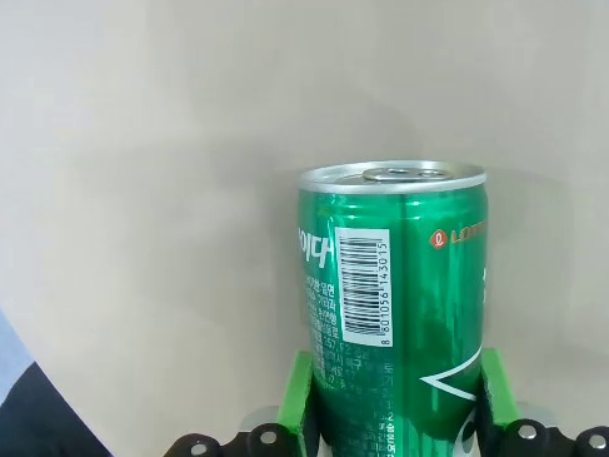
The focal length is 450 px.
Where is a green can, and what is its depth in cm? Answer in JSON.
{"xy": [392, 232], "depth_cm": 10.4}
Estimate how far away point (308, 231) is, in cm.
11.3
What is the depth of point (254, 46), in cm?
13.6
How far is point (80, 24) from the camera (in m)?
0.13
